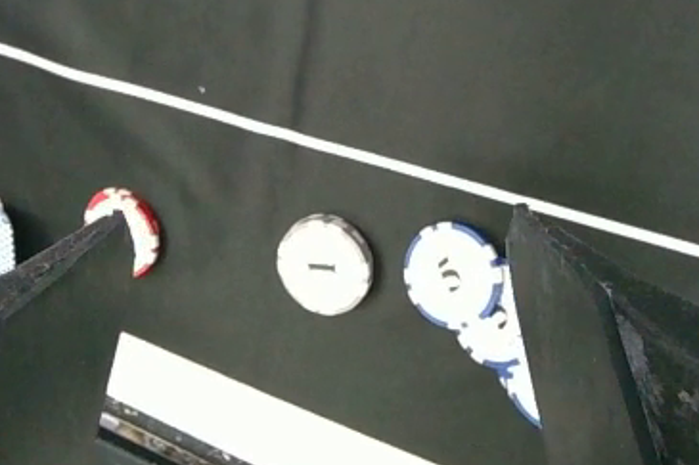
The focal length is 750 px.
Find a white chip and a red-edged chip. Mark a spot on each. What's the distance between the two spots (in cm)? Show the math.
White chip: at (326, 265), depth ≈ 30.0 cm
Red-edged chip: at (150, 232), depth ≈ 33.7 cm
Difference across the image ≈ 8.0 cm
Depth difference = 33.7 - 30.0 = 3.7 cm
Straight-line distance = sqrt(difference across the image^2 + depth difference^2) = sqrt(8.0^2 + 3.7^2) = 8.8 cm
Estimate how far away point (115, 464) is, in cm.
39.2
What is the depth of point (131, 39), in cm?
32.6
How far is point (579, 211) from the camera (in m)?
0.267
